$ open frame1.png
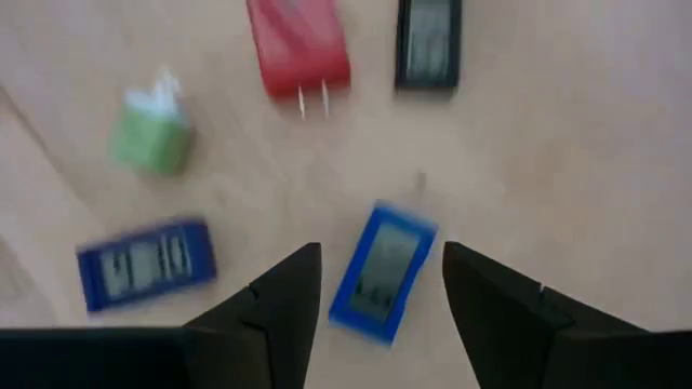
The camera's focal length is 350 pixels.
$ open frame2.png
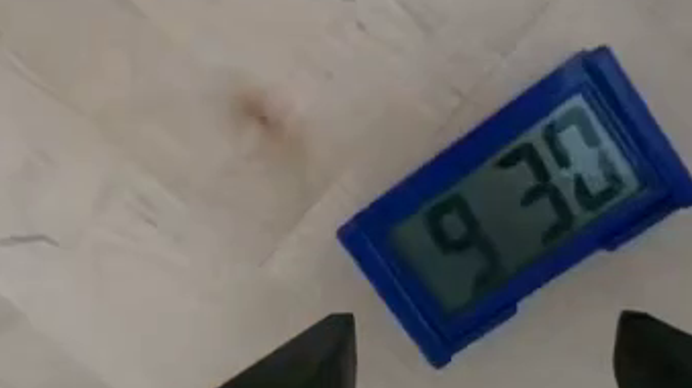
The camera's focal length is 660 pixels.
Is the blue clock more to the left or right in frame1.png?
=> Left
